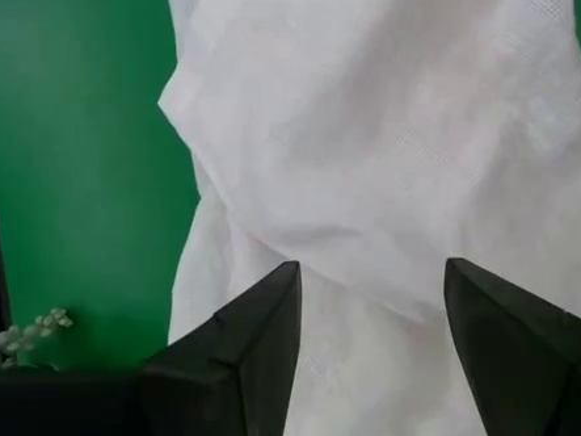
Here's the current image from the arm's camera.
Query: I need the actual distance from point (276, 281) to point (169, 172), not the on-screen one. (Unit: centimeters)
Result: 18.0 cm.
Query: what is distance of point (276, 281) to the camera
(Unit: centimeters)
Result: 9.1 cm.
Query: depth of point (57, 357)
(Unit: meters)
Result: 0.288 m.
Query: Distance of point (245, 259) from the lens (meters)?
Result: 0.203 m.
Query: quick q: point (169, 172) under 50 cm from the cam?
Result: Yes.
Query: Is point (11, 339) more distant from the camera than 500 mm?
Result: No.
